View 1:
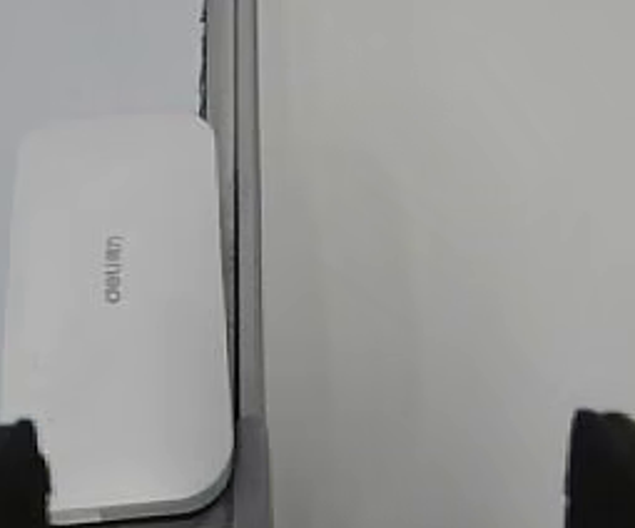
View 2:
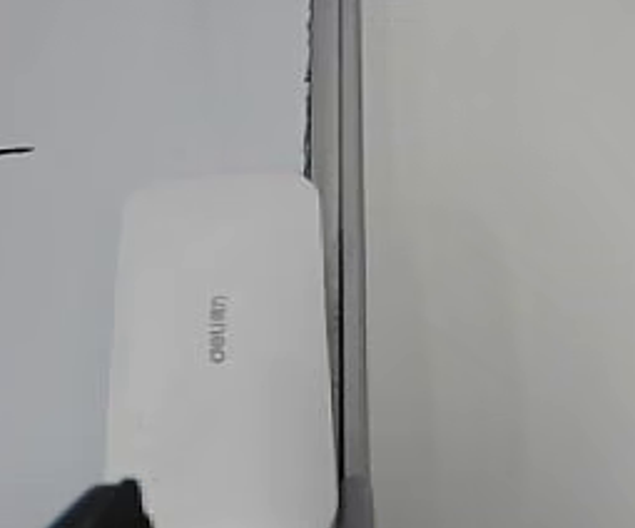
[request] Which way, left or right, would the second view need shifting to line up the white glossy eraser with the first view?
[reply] Left.
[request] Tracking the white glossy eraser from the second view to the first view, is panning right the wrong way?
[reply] Yes.
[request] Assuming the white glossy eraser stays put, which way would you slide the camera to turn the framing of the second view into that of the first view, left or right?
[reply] Right.
